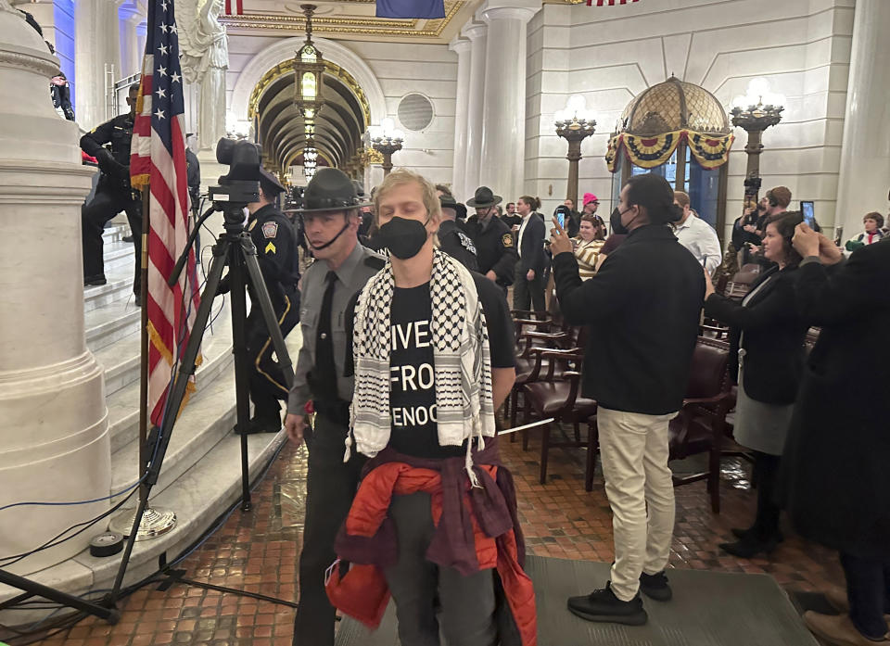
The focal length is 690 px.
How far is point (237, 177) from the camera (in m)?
3.138
